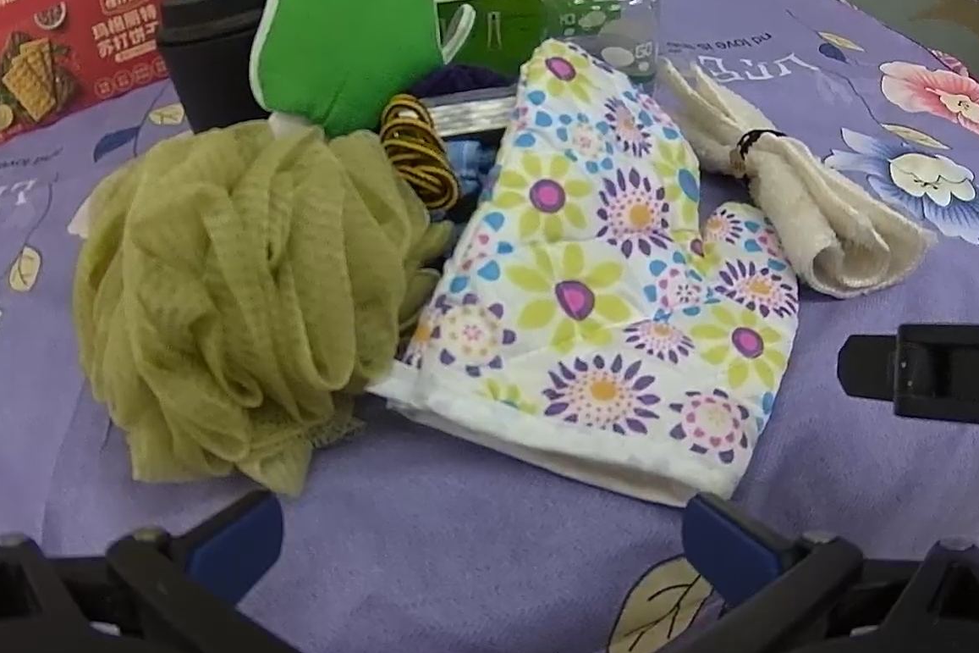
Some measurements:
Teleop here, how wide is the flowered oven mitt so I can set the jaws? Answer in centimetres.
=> About 12.2cm.
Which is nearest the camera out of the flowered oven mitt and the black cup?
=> The flowered oven mitt.
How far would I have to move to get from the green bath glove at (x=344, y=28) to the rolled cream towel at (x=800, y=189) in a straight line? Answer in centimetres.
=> About 22.1cm.
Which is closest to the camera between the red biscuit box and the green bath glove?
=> The green bath glove.
